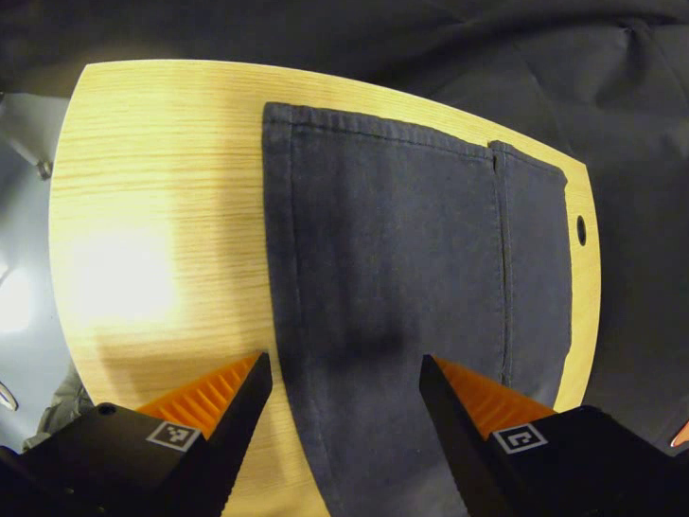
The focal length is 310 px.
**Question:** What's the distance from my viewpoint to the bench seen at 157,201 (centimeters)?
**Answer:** Looks like 13.8 cm.

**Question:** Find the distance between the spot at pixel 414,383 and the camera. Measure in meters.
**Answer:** The depth is 0.209 m.

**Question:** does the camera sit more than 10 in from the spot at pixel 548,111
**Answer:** yes

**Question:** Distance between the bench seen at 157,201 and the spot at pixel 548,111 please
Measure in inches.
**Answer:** I'd say 37.8 in.

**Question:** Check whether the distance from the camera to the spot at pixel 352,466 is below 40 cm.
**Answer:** yes

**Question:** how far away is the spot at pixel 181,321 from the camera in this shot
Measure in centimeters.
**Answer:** 14.2 cm, roughly.

